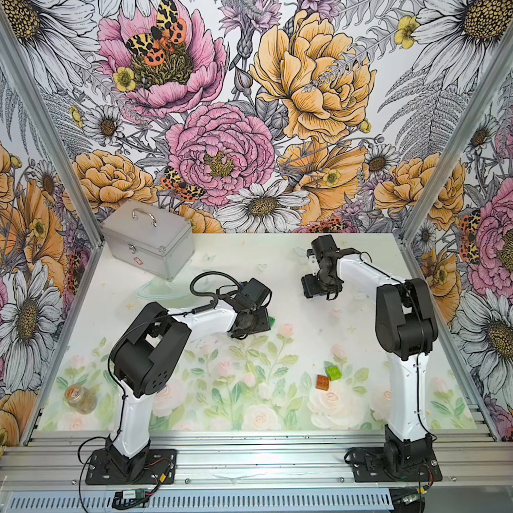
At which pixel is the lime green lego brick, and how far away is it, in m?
(334, 372), 0.889 m
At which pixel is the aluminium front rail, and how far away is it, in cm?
(21, 463), 82.8 cm
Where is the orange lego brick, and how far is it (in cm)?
(322, 383), 86.7 cm
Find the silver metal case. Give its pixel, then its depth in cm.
(156, 238), 103.2 cm
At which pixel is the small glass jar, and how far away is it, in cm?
(84, 400), 80.7 cm
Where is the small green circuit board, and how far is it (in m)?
(137, 497), 0.714 m
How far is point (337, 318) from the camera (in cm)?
101.5
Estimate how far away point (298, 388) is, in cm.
87.8
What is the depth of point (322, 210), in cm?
119.0
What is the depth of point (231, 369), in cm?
91.1
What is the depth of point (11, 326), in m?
0.81
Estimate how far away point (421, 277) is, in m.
1.18
